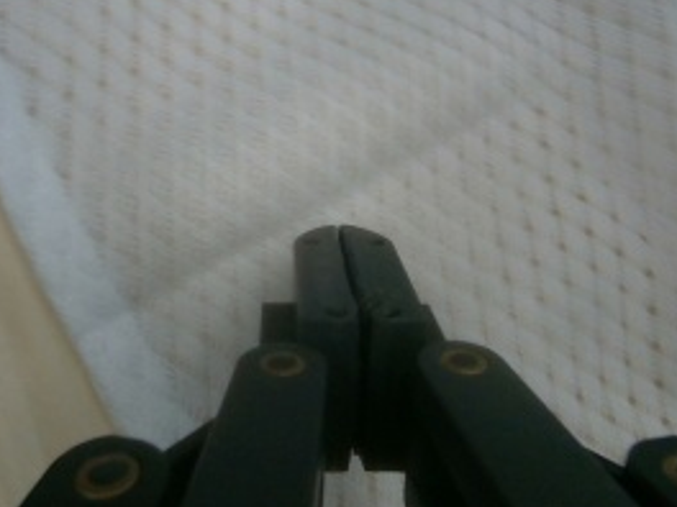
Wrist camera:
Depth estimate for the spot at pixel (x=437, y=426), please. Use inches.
About 2.5 in.
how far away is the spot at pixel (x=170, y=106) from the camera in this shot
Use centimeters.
Approximately 12.4 cm.
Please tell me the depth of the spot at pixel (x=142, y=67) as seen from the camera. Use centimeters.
Close to 12.3 cm.
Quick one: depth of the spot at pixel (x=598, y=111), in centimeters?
About 14.1 cm from the camera.
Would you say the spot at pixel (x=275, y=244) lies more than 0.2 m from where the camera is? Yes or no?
No.
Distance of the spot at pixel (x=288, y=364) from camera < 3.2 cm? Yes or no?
No.
